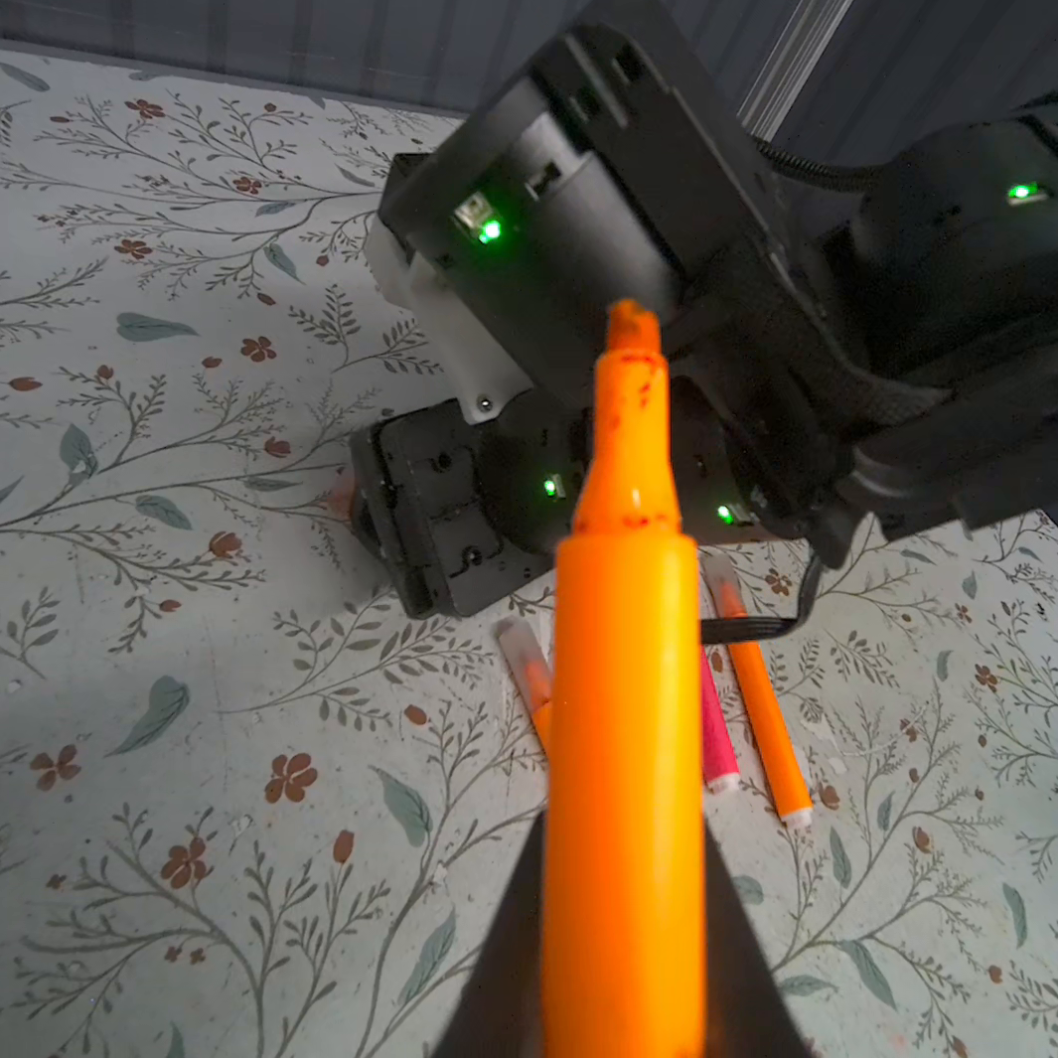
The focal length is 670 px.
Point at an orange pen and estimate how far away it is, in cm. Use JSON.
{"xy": [623, 894], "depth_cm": 6.1}
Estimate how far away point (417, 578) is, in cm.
23.4
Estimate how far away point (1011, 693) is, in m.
0.445
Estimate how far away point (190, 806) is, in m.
0.218
